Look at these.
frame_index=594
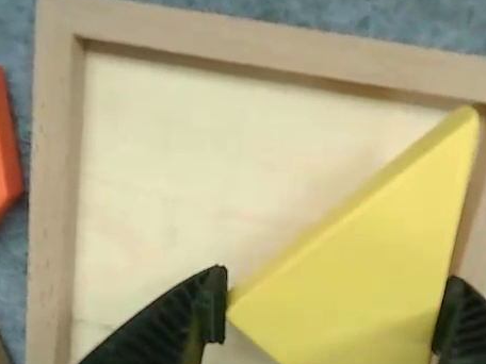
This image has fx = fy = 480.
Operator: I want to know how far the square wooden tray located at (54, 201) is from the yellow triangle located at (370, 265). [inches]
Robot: 3 inches
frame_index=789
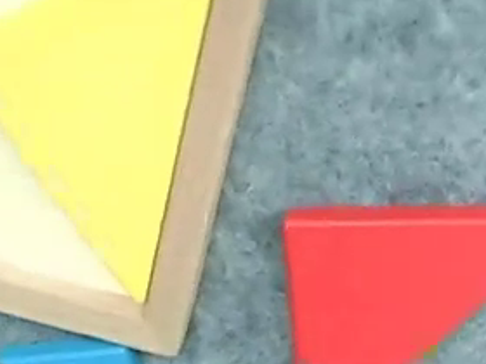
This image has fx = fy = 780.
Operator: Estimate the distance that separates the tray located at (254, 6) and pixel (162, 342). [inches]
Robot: 3 inches
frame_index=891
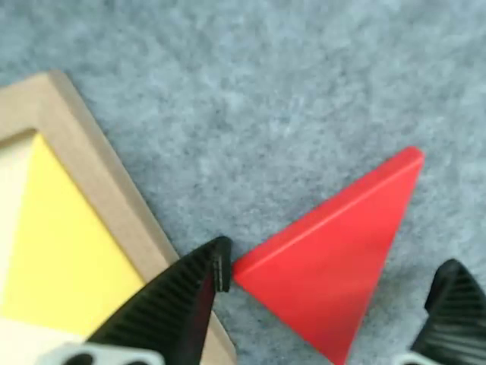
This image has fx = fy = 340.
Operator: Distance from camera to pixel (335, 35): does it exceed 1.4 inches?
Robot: yes
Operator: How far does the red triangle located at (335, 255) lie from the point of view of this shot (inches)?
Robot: 4 inches
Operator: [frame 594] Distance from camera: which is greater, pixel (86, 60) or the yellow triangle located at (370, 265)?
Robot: pixel (86, 60)
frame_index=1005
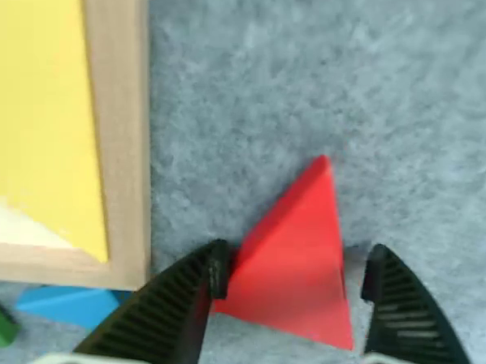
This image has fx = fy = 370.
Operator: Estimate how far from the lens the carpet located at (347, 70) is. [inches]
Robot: 3 inches
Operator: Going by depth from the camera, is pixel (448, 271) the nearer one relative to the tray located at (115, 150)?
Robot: no
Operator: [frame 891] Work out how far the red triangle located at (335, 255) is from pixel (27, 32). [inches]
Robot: 4 inches
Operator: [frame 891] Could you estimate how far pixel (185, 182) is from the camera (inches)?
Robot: 4 inches
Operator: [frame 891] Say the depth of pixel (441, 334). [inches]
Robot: 3 inches
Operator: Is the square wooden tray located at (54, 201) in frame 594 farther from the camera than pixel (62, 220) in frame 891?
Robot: yes
